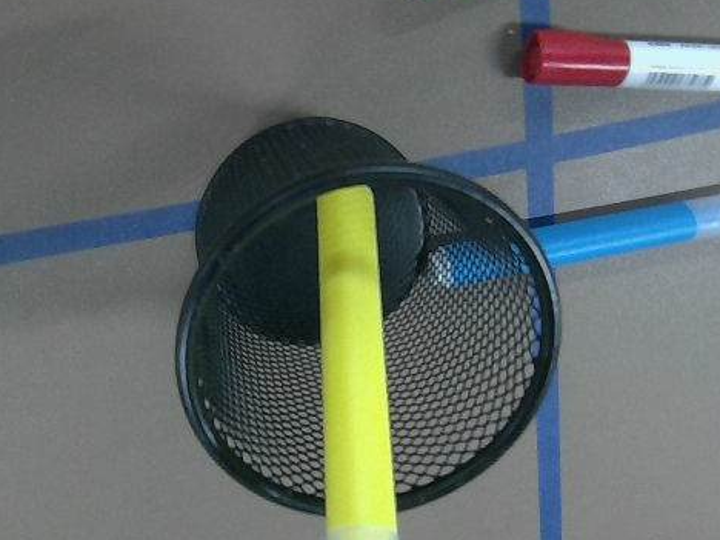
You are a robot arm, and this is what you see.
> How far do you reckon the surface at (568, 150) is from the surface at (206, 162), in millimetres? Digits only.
127
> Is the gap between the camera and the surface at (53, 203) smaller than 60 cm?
yes
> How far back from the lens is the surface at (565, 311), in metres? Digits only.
0.281
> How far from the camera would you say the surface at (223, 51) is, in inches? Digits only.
8.8
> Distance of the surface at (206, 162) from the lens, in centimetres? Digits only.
23.5
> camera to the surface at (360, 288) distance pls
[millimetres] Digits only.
174
